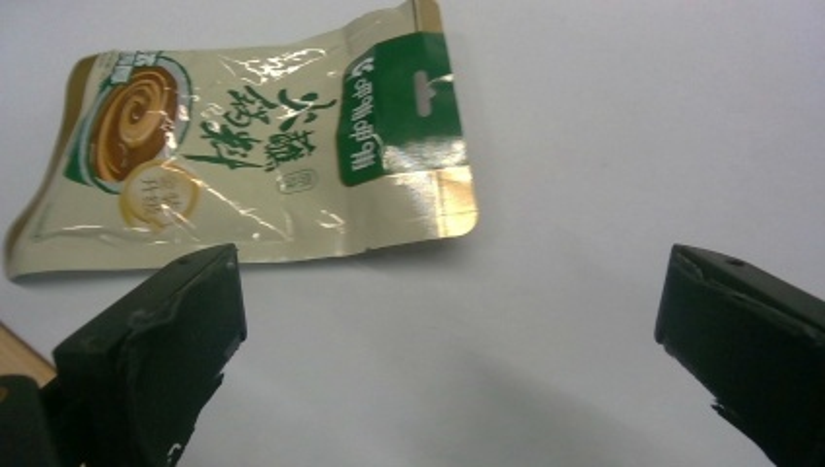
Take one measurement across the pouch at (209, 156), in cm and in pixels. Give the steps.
True size: about 17.2 cm
Edges: (40, 185), (459, 114)
Apparent size = sqrt((459 - 40)^2 + (185 - 114)^2) = 425 px
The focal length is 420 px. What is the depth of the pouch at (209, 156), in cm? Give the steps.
Distance = focal length * true size / apparent size = 420 * 17.2 / 425 = 17.0 cm
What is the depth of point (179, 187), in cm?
16.5
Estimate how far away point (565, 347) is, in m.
0.149
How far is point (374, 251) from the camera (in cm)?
16.7
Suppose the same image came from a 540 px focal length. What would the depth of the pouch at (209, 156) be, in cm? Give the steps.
Distance = focal length * true size / apparent size = 540 * 17.2 / 425 = 21.9 cm
